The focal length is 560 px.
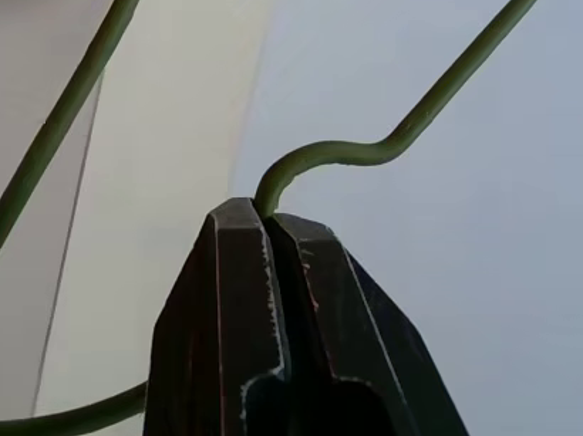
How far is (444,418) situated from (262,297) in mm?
23

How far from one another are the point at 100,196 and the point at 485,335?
1.276 ft

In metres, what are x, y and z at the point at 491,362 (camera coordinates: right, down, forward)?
(0.184, 0.135, 0.556)

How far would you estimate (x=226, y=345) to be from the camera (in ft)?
0.198

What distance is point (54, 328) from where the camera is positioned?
1.078 feet

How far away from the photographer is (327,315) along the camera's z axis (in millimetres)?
66

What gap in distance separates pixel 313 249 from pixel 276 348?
0.69 inches

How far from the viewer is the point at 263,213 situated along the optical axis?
0.309ft

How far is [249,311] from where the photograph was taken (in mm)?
65

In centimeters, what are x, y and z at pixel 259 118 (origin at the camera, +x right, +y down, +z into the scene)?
(-3.1, -9.6, 54.0)

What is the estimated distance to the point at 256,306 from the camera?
2.59 inches

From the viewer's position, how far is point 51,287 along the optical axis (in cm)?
33.4

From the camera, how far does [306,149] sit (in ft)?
0.351

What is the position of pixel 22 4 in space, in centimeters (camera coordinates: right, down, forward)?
(-11.2, -8.9, 21.8)

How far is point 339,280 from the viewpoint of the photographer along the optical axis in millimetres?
72
